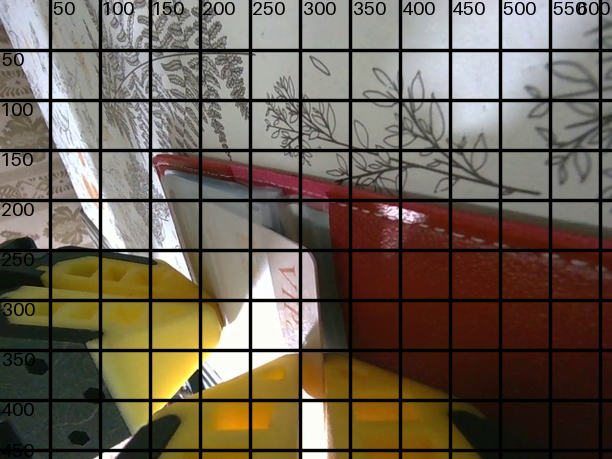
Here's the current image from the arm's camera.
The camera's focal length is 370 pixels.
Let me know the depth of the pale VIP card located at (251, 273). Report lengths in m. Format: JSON {"result_m": 0.102}
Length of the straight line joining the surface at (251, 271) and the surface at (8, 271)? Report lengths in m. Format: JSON {"result_m": 0.092}
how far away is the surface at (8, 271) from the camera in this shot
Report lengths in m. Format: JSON {"result_m": 0.127}
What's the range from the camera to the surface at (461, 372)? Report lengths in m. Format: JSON {"result_m": 0.066}
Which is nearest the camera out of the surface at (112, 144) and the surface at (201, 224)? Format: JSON {"result": "surface at (201, 224)"}
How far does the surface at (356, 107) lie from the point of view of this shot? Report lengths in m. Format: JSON {"result_m": 0.065}
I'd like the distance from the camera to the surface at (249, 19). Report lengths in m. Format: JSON {"result_m": 0.078}
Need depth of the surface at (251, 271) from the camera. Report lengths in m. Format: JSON {"result_m": 0.101}
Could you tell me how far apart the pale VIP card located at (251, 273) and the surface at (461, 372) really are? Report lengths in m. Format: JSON {"result_m": 0.057}
